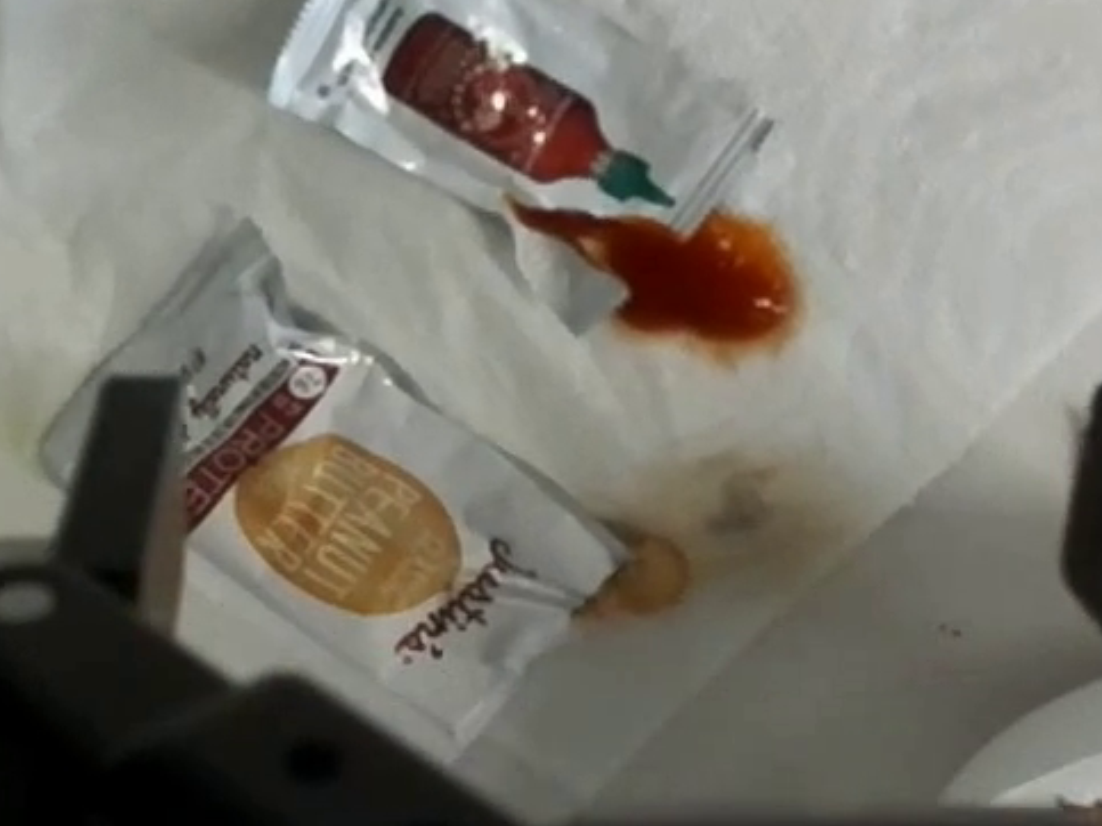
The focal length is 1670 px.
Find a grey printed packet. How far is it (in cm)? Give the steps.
Position in the image: (373, 514)
Edge pixels: (133, 334), (523, 671)
Apparent span = sqrt((523 - 133)^2 + (671 - 334)^2) = 515 px
Real span ≈ 9.9 cm
Distance = focal length * real span / apparent span = 1670 * 9.9 / 515 = 32.1 cm
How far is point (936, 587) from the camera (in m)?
0.302
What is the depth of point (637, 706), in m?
0.326
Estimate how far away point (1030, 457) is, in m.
0.286
